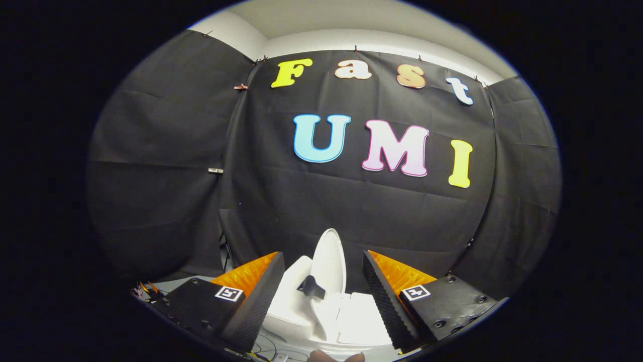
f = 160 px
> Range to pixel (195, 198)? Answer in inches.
30.1 inches or so.
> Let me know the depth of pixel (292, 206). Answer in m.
About 0.972 metres.
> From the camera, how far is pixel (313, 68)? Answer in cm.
Close to 86.6 centimetres.
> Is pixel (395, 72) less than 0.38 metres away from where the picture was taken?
no
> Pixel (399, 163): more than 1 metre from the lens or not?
no
